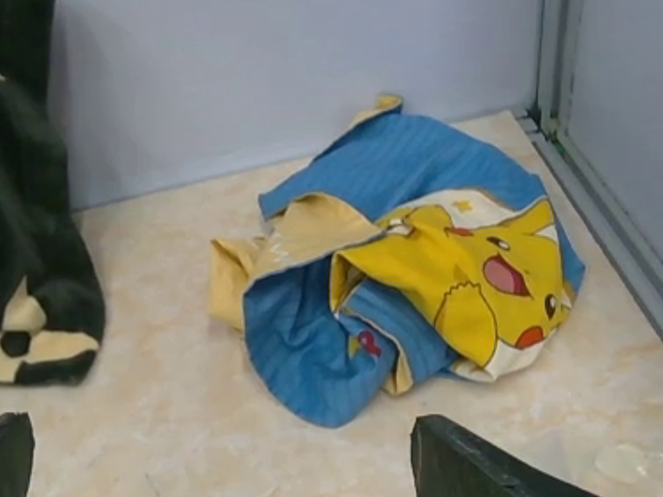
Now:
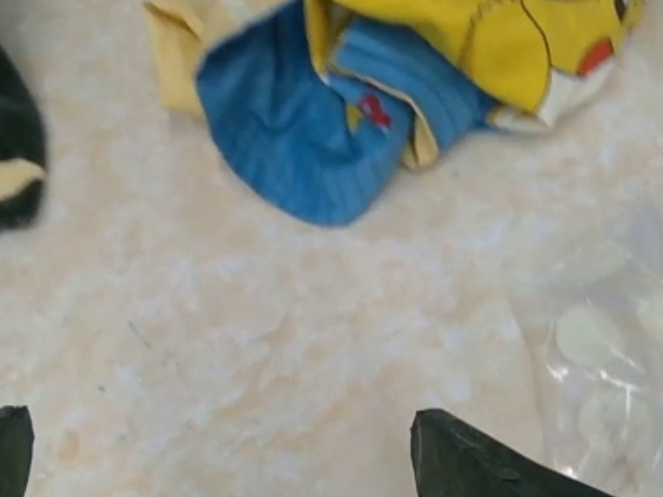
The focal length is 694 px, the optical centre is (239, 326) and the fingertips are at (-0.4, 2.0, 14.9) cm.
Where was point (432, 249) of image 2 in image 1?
[400, 456]
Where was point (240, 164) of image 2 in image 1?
[262, 366]
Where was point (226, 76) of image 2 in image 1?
[265, 300]
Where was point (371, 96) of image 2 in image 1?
[368, 332]
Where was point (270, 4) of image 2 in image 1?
[307, 258]
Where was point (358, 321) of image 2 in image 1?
out of view
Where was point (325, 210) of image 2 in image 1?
[320, 412]
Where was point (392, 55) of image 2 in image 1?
[387, 308]
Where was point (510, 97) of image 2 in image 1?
[468, 353]
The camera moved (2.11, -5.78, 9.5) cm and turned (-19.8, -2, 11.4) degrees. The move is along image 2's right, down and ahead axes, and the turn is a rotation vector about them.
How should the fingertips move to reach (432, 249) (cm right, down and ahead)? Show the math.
Match in image 1: (400, 456)
Lens distortion: small
Corrected for the turn = (400, 456) rotated by (19.8, 2, -11.4) degrees = (425, 178)
Disparity in y = 178 - 249 = -71 px
Pixels from centre = 178 - 326 = -148 px
Depth = (focal length · move down - pixels from centre · move ahead) / disparity = (694 · (-5.78) - (-148) · 9.5) / (-71) = (-4011.32 - (-1406)) / (-71) = -2605.32 / (-71) = 36.7 cm
Right of the camera = (x - centre x) · depth / focal length = (432 - 239) · 36.7 / 694 = 10.2 cm
Down from the camera = (y - centre y) · depth / focal length = (249 - 326) · 36.7 / 694 = -4.1 cm
Offset = (right, down, depth) - fingertips = (10.2, -4.1, 36.7) - (-0.4, 2.0, 14.9) = (10.6, -6.1, 21.8) cm
Between the fingers? no
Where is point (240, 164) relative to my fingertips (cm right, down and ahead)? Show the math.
Match in image 1: (262, 366)
Lens distortion: small
Corrected for the turn = (262, 366) rotated by (19.8, 2, -11.4) degrees = (271, 114)
Disparity in y = 114 - 164 = -50 px
Pixels from centre = 114 - 326 = -212 px
Depth = (focal length · move down - pixels from centre · move ahead) / disparity = (694 · (-5.78) - (-212) · 9.5) / (-50) = (-4011.32 - (-2014)) / (-50) = -1997.32 / (-50) = 39.9 cm
Right of the camera = (x - centre x) · depth / focal length = (240 - 239) · 39.9 / 694 = 0.1 cm
Down from the camera = (y - centre y) · depth / focal length = (164 - 326) · 39.9 / 694 = -9.3 cm
Offset = (right, down, depth) - fingertips = (0.1, -9.3, 39.9) - (-0.4, 2.0, 14.9) = (0.5, -11.3, 25.0) cm
Between the fingers? no
